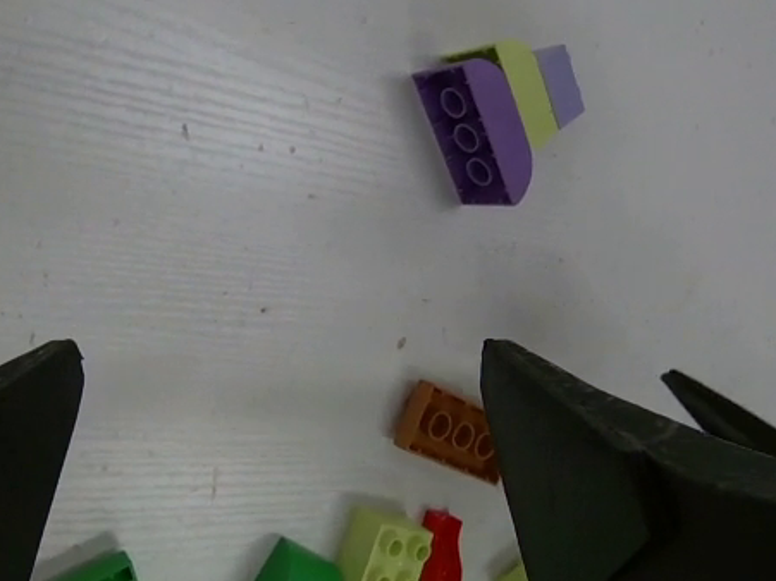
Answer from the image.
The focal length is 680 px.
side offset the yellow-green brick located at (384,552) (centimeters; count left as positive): -4
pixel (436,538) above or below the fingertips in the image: below
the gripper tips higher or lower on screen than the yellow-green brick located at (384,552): higher
